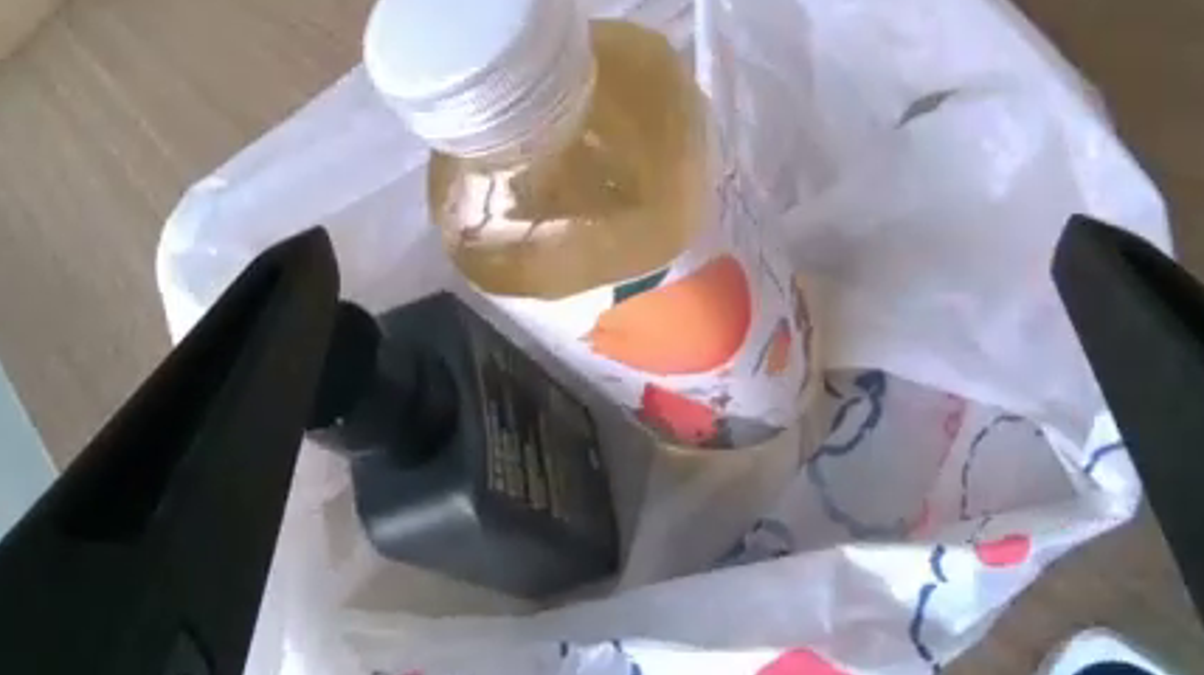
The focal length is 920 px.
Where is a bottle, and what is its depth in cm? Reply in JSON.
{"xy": [594, 203], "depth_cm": 18.2}
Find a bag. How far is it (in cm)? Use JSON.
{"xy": [794, 7], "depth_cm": 29.4}
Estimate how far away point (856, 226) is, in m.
0.294
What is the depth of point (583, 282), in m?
0.192
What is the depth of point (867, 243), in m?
0.291
